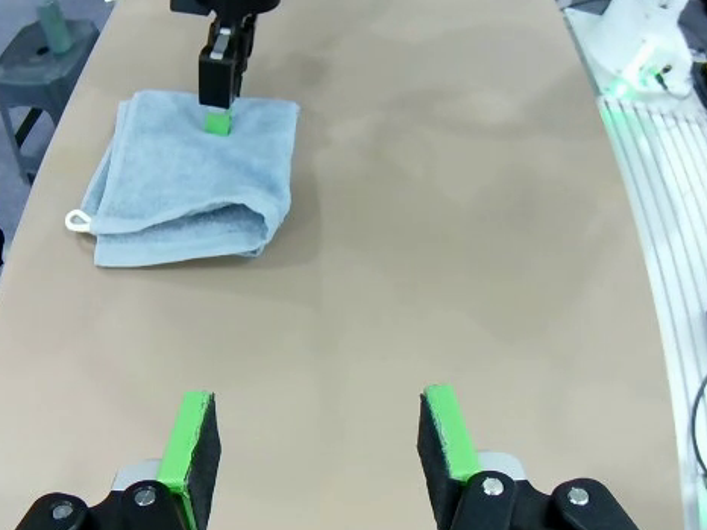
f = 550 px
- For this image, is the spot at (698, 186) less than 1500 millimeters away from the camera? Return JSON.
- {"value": true}
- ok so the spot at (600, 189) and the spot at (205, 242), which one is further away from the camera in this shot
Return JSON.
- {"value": "spot at (600, 189)"}
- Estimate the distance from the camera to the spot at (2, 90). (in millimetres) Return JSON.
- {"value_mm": 1178}
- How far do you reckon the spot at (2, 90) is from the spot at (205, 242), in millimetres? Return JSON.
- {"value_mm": 1154}
